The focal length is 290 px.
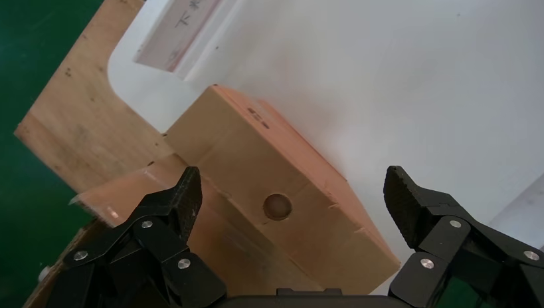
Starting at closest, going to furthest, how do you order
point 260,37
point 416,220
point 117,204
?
1. point 416,220
2. point 117,204
3. point 260,37

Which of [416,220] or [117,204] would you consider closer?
[416,220]

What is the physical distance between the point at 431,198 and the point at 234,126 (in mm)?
116

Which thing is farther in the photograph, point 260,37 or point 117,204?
point 260,37

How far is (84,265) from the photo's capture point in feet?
0.28

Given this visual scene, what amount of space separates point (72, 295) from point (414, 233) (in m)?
0.13

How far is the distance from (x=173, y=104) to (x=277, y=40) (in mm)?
163

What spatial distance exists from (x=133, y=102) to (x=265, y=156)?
291 mm

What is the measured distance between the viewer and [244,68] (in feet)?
1.26

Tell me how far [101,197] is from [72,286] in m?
0.19

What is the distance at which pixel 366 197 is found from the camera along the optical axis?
0.42 meters

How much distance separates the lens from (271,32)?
14.63 inches

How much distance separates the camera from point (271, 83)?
386mm

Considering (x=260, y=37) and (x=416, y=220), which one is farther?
(x=260, y=37)

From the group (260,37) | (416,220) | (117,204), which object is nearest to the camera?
(416,220)

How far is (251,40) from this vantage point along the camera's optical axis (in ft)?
1.23

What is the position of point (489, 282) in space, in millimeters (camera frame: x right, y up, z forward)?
(75, -44, 99)

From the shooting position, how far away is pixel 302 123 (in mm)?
396

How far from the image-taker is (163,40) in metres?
0.32

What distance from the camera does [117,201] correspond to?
0.25 m

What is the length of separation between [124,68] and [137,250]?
14.25 inches

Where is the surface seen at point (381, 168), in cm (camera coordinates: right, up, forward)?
(15.5, -2.1, 41.0)

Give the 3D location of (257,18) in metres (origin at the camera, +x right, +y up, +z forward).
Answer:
(-0.019, 0.171, 0.369)
